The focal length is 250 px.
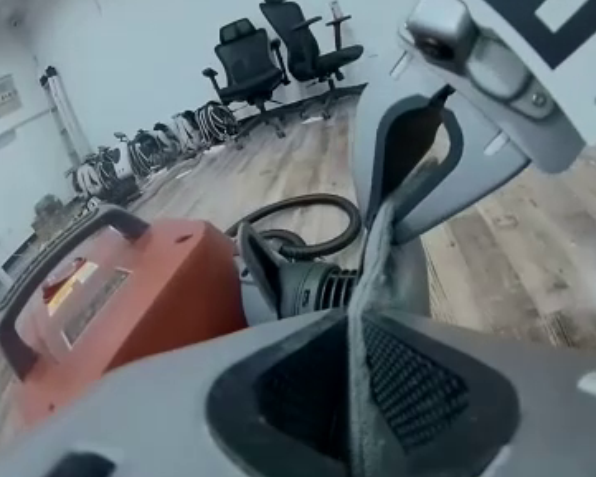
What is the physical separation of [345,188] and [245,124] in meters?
2.012

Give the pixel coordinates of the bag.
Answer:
(380,269)

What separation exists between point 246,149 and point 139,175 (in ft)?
5.160

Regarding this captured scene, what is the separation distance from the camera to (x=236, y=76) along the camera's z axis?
2023mm

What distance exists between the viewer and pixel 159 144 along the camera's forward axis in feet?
8.591

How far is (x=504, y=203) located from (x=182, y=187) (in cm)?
190.9

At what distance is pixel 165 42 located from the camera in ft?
7.028

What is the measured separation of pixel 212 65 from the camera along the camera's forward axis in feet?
7.395

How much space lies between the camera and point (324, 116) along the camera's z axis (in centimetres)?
183.0

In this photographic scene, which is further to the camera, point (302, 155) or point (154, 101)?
point (154, 101)

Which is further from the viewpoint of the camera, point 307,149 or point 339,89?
point 339,89

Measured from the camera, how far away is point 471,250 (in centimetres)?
53.2

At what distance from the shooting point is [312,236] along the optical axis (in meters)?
0.808

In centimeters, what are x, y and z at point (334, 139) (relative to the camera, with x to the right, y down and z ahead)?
(21.1, -60.1, 142.2)

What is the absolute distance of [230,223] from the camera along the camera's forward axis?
1098mm

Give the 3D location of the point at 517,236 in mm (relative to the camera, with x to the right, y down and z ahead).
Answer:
(547, 19, 487)

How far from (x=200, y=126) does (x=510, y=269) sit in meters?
2.806

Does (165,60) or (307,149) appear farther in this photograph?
(165,60)
